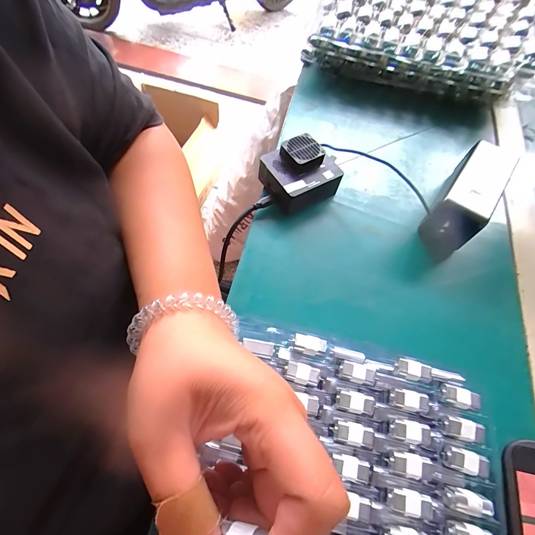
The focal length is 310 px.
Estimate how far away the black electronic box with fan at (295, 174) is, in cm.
36.3
